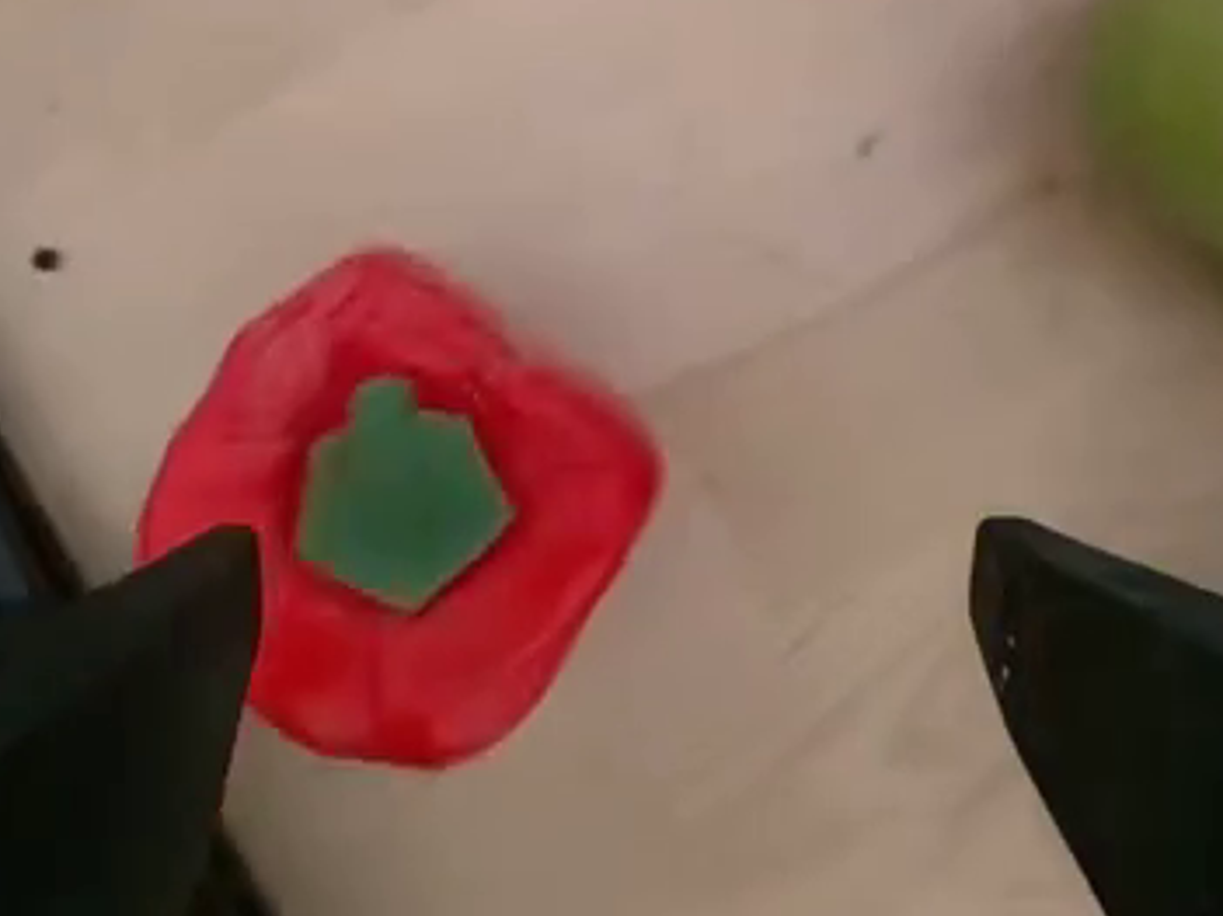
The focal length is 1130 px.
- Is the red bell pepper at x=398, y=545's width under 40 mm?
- Nope
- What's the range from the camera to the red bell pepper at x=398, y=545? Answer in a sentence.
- From the lens, the red bell pepper at x=398, y=545 is about 5.9 in away.
